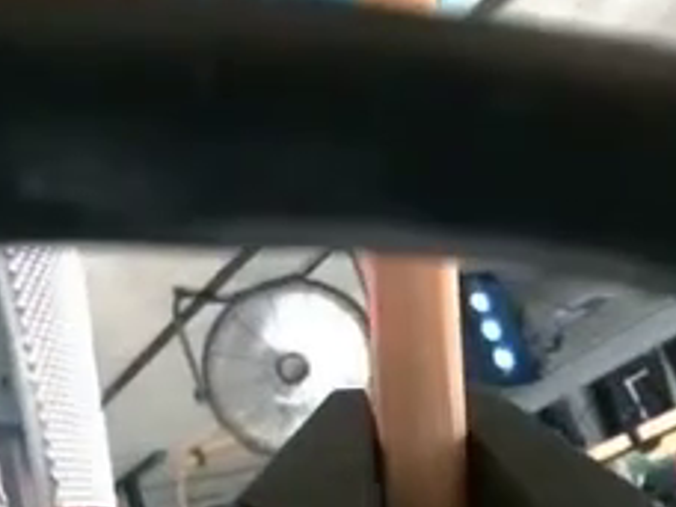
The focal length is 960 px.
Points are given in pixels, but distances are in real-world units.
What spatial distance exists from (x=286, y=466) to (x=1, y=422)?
0.926 feet

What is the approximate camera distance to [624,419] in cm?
359.6

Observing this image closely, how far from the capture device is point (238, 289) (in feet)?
9.91

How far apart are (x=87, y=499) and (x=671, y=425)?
3.20 metres

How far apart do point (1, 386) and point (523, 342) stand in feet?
11.73

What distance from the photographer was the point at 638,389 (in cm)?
358.5

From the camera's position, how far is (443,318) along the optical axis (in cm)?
9.0

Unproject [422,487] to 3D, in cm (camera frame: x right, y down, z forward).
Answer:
(0.8, 2.2, 9.1)

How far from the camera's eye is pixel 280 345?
290.6 centimetres

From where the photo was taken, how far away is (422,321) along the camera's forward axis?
0.09 metres

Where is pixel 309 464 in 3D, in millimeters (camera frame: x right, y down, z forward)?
(-2, 18, 84)

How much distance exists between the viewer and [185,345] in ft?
10.44

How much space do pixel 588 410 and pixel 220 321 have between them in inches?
64.76

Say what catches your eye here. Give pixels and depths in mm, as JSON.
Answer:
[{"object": "wooden handle", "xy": [407, 366], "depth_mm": 90}]

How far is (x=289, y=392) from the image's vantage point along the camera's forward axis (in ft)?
9.55
